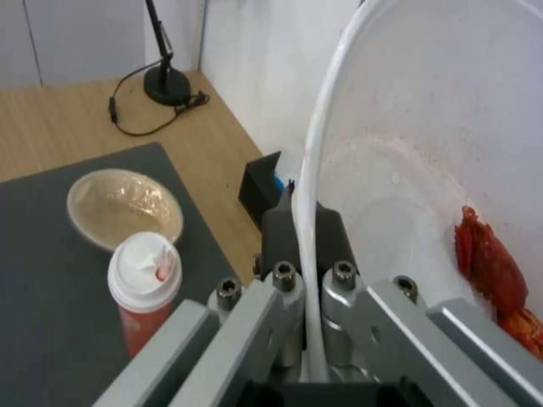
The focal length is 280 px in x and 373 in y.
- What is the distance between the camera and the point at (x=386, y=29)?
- 15.2 cm
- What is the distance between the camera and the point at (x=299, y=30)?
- 69.6 cm
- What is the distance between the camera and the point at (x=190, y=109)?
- 89.4 cm
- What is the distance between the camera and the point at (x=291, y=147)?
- 67.3 cm
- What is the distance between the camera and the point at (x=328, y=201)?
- 17.5 cm
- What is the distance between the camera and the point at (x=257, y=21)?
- 79.7 cm
